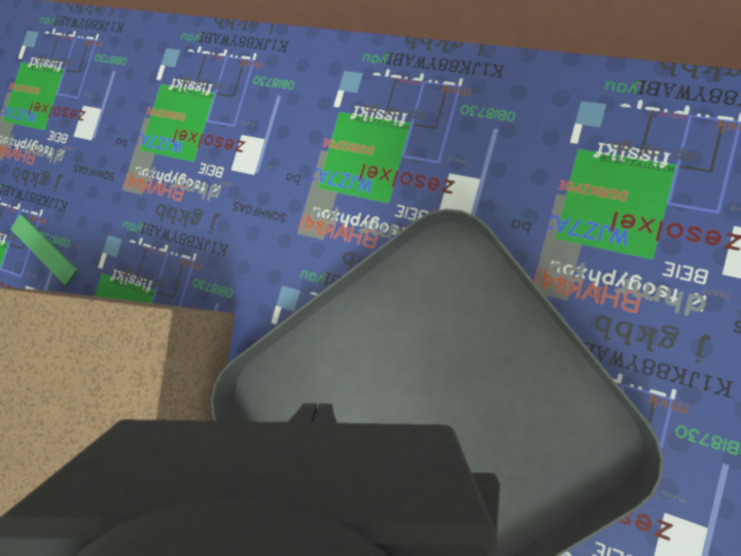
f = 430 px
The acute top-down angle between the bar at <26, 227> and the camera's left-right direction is 38 deg.
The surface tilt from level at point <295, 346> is 0 deg.
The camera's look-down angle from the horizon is 74 deg.
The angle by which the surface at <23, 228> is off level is 0 deg.
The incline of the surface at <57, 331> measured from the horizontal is 0 deg.
